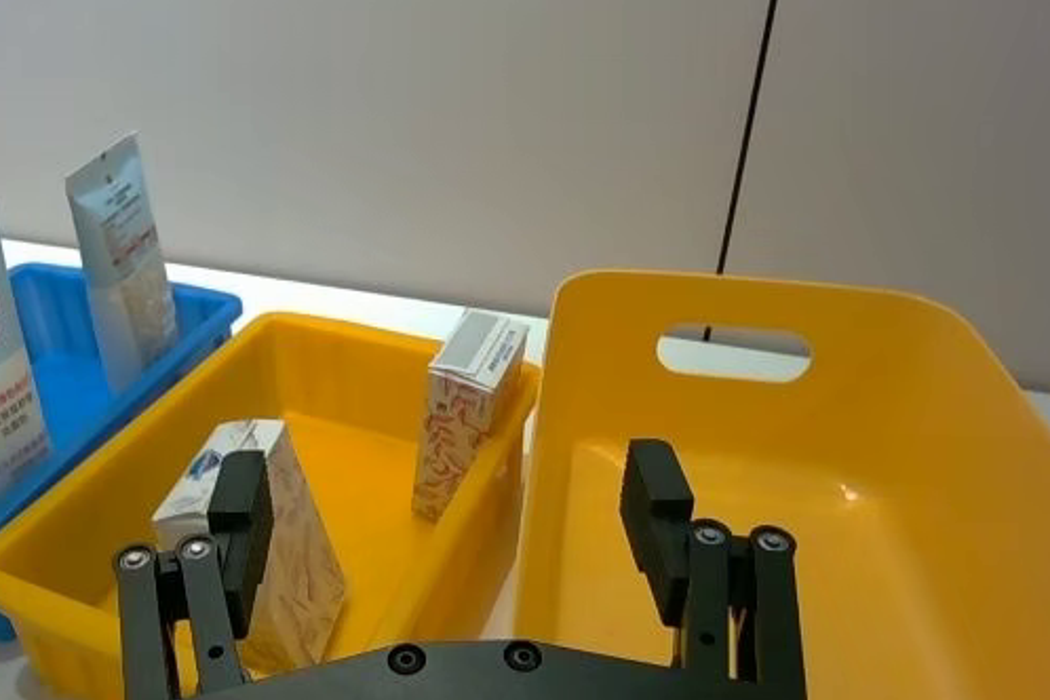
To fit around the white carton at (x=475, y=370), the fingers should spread 3.2 cm.
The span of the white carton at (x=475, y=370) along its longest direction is 10.0 cm.
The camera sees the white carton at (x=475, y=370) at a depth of 38.8 cm.
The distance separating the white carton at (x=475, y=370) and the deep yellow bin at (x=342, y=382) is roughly 13.7 cm.
